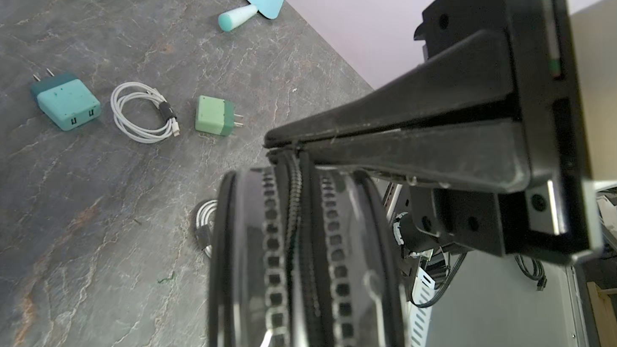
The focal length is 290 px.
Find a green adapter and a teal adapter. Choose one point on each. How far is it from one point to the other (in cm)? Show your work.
Green adapter: at (214, 119), depth ~ 37.0 cm
Teal adapter: at (67, 104), depth ~ 28.9 cm
Offset in the image plane ~ 12.4 cm
Depth offset = 37.0 - 28.9 = 8.1 cm
Total distance = sqrt(offset in the image plane**2 + depth offset**2) = sqrt(12.4**2 + 8.1**2) = 14.8 cm
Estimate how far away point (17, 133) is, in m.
0.28
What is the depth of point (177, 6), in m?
0.46
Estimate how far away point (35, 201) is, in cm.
26.6
